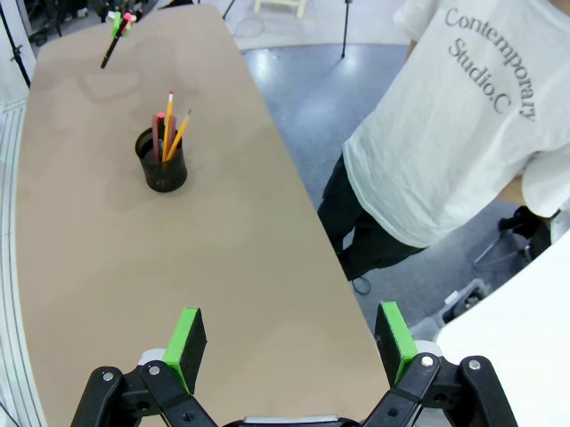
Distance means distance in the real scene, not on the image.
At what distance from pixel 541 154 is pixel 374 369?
17.85 inches

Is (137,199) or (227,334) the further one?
(137,199)

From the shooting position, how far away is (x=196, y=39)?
2.567ft

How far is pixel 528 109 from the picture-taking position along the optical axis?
1.132 ft

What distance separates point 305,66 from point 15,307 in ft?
7.39

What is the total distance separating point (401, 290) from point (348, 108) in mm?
1229

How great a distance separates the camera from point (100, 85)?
66.4cm

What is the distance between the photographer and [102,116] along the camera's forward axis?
0.63 meters

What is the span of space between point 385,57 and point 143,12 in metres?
2.52

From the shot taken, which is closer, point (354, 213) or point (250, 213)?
point (250, 213)

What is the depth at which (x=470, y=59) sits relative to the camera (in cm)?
39.1

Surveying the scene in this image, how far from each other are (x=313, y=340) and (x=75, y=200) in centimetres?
51.5

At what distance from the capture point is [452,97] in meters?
0.45

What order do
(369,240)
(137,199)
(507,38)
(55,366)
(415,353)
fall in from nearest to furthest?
(415,353)
(507,38)
(55,366)
(137,199)
(369,240)

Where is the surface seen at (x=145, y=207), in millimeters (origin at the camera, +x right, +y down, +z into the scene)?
(-258, -23, 558)

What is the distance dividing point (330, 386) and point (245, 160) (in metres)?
0.45

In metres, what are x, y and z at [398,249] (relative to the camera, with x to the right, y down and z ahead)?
(0.291, 0.075, 0.798)

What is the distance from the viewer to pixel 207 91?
0.70 meters

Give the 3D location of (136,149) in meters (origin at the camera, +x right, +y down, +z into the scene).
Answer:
(-0.255, -0.121, 0.505)

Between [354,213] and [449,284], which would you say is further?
[449,284]

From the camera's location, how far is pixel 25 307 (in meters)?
0.43

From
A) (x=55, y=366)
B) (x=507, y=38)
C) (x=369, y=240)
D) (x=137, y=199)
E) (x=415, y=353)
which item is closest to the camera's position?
(x=415, y=353)

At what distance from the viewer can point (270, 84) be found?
6.691 feet
